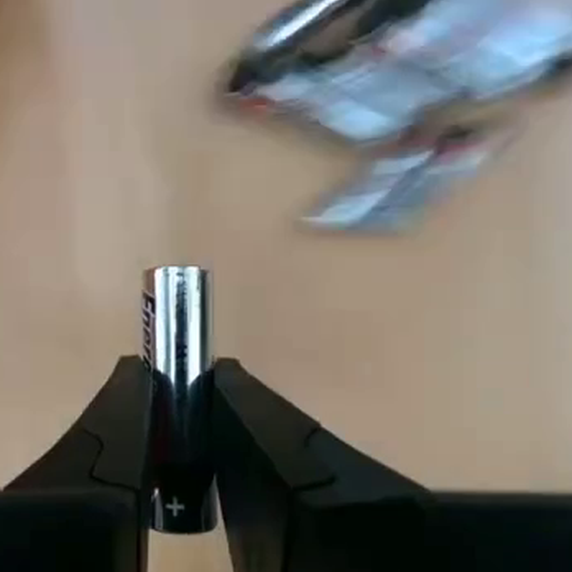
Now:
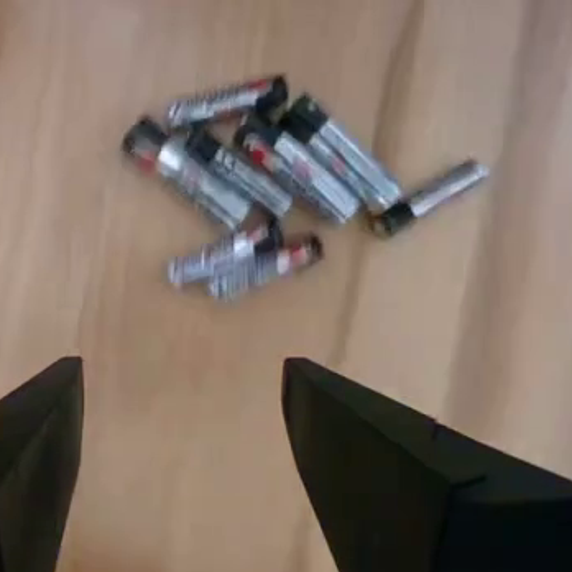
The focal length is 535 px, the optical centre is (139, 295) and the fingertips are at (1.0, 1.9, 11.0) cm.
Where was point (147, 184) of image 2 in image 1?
[256, 129]
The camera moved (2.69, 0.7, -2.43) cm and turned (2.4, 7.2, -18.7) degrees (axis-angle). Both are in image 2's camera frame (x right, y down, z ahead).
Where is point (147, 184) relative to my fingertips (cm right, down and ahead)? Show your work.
In image 1: (256, 129)
Lens distortion: small
Without the rotation = (256, 129) rotated by (-2.4, -7.2, 18.7) degrees = (229, 190)
Shift in x = 229 - 147 = 82 px
Pixels from centre = 229 - 139 = 90 px
Depth = (focal length * move right - pixels from centre * move ahead) / shift = (535 * 2.69 - 90 * (-2.43)) / 82 = (1439.15 - (-218.7)) / 82 = 1657.85 / 82 = 20.2 cm
Right of the camera = (x - centre x) * depth / focal length = (147 - 139) * 20.2 / 535 = 0.3 cm
Down from the camera = (y - centre y) * depth / focal length = (184 - 295) * 20.2 / 535 = -4.2 cm
Offset = (right, down, depth) - fingertips = (0.3, -4.2, 20.2) - (1.0, 1.9, 11.0) = (-0.7, -6.1, 9.2) cm
Would the fingertips close on that exact spot? no
